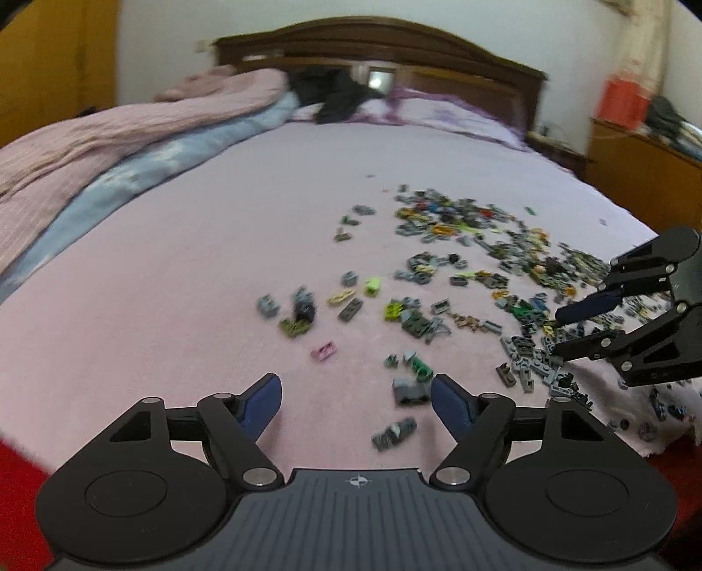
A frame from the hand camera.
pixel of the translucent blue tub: not visible
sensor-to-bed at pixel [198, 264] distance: 0.286 meters
